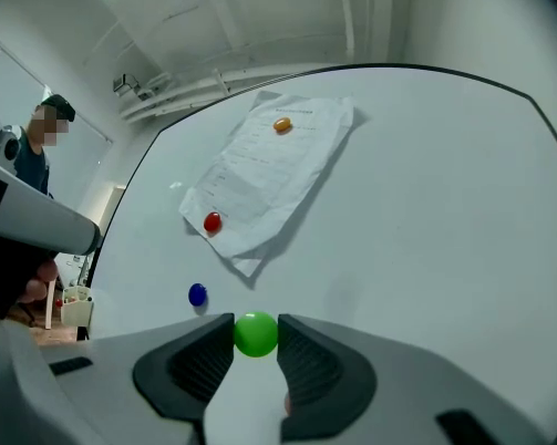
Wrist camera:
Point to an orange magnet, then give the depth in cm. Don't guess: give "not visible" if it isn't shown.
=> column 282, row 125, 25 cm
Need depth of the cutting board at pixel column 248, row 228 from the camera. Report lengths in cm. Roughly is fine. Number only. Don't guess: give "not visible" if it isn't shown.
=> not visible
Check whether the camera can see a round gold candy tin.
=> nope
